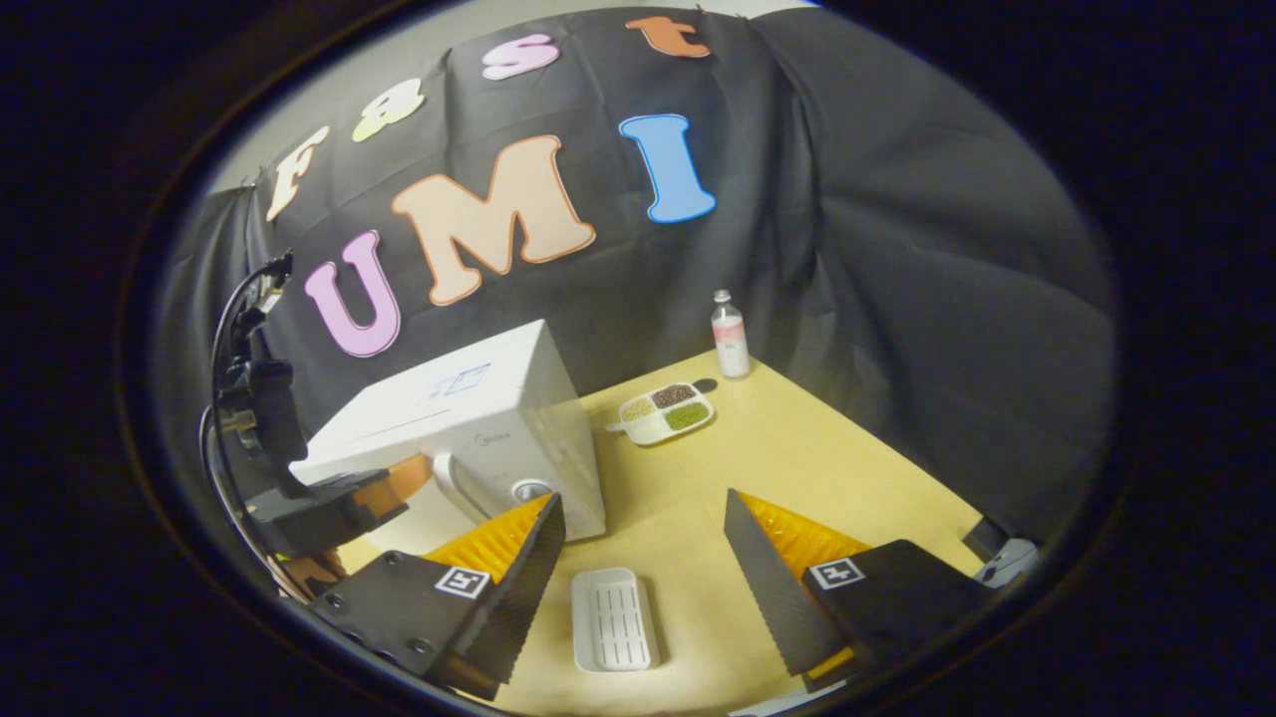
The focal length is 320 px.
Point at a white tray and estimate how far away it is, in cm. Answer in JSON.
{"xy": [649, 429], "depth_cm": 52.8}
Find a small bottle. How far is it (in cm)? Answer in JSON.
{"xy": [729, 322], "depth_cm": 55.0}
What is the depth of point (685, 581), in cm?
26.7
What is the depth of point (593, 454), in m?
0.502
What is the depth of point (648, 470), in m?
0.452
